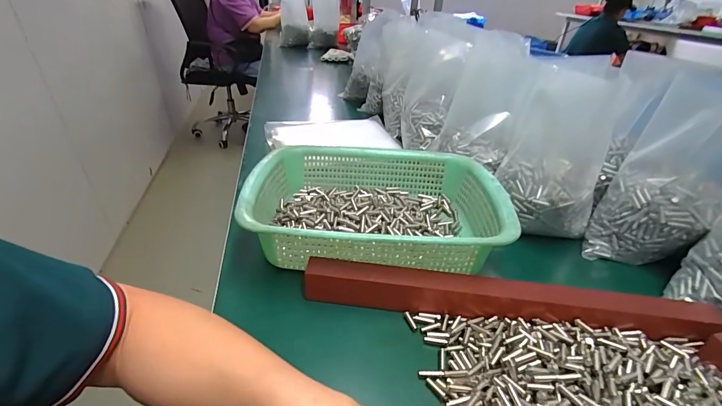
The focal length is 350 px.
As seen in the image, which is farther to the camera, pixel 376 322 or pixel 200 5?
pixel 200 5

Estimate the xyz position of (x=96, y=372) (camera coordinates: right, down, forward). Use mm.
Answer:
(-196, 126, 260)

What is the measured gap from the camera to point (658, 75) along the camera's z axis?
450mm

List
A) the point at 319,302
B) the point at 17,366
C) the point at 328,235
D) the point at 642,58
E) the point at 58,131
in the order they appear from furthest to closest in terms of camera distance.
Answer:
the point at 58,131
the point at 642,58
the point at 319,302
the point at 328,235
the point at 17,366

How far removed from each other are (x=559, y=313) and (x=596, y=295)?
41 millimetres

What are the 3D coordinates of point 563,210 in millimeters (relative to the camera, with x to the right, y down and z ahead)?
(252, 10, 437)

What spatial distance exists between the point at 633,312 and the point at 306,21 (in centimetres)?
171.5

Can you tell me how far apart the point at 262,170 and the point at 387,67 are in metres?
0.476

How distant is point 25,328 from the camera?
197 mm

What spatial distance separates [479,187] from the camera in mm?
466

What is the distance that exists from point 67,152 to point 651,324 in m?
1.974

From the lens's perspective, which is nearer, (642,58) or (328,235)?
(328,235)

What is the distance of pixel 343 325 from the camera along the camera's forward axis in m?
0.355

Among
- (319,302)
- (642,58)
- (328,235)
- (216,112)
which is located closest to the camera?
(328,235)

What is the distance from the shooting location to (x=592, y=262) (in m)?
0.455

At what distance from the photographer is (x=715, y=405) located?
0.258 meters

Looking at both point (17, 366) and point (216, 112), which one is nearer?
point (17, 366)

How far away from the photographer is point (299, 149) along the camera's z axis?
1.671ft

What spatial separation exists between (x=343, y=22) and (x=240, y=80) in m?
0.940

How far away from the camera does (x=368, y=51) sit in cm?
93.2

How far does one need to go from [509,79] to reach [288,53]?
141.9 centimetres

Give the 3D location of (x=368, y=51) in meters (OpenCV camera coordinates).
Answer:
(0.021, -0.402, 0.932)

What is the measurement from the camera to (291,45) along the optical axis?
1.679 meters
